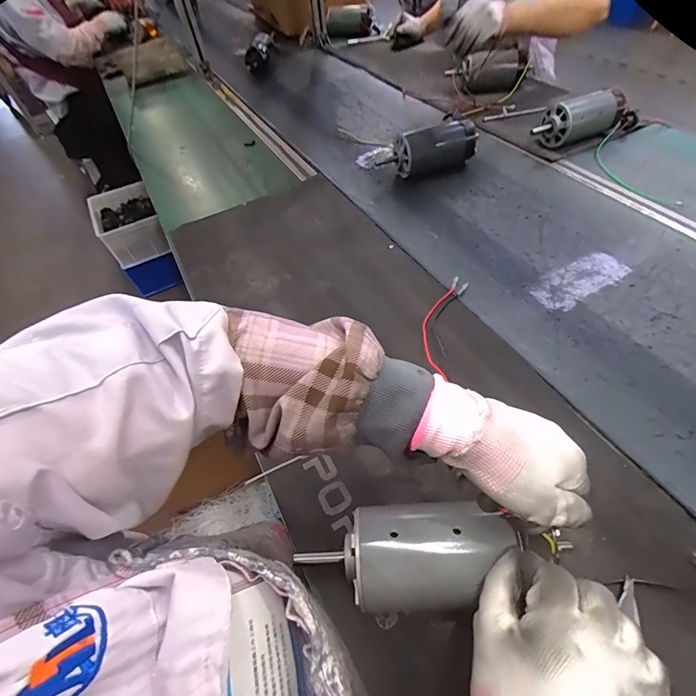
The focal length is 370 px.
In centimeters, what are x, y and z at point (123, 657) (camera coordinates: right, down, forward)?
(-9.4, 13.0, 15.2)

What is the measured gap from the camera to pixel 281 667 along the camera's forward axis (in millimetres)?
198

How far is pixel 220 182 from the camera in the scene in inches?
31.50

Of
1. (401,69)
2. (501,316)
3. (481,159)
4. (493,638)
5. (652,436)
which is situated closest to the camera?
(493,638)

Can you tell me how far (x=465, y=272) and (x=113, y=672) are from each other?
58.0cm

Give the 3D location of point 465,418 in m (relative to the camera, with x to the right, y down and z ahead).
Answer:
(0.072, 0.044, 0.223)

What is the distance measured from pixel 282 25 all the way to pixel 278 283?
170.4 centimetres

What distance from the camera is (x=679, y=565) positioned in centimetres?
31.5

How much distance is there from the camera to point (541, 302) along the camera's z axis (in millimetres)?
546

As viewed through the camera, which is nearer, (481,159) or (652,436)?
(652,436)

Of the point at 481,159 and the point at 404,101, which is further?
the point at 404,101

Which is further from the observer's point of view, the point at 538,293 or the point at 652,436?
the point at 538,293

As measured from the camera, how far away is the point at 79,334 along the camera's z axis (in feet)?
0.666

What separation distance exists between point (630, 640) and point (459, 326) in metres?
0.372

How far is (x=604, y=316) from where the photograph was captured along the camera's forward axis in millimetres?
521

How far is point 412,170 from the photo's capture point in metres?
0.776

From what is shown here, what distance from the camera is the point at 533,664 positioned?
0.632ft

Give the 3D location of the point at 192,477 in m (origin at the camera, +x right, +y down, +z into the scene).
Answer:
(-0.408, 0.342, 0.967)

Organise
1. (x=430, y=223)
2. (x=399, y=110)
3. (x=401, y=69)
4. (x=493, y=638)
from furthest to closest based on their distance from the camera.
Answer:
1. (x=401, y=69)
2. (x=399, y=110)
3. (x=430, y=223)
4. (x=493, y=638)

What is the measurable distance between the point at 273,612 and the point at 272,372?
13.8 cm

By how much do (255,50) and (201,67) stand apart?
0.726 ft

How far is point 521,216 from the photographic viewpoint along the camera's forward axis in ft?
2.250

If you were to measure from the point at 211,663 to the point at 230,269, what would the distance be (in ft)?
1.922
